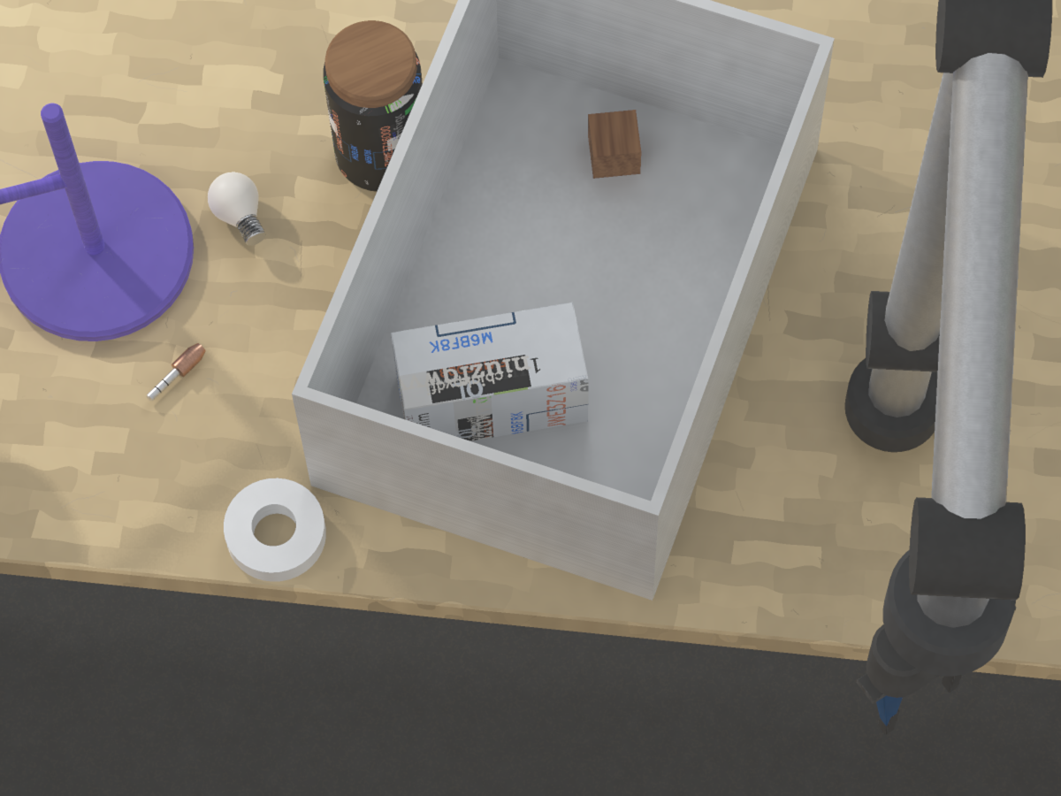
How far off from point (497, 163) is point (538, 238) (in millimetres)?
70

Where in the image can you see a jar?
[369, 96]

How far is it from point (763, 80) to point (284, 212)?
37.1cm

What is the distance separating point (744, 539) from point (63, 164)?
54.8 centimetres

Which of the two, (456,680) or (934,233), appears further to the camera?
(456,680)

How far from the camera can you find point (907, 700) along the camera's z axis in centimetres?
314.3

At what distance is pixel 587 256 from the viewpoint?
235.4 centimetres

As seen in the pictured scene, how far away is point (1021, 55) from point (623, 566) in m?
0.610

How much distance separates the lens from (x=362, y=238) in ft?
7.144

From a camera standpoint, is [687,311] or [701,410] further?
[687,311]

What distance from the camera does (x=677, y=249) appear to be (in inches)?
92.75

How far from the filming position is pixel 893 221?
2.366m

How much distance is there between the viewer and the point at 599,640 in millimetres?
3172

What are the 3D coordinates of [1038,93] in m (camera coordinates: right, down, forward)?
(0.384, -0.230, 2.406)

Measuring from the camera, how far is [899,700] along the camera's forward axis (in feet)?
6.280

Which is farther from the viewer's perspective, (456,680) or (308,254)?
(456,680)

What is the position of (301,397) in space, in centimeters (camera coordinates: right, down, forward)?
(-15.4, 0.0, 213.3)

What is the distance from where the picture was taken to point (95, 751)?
10.282 feet
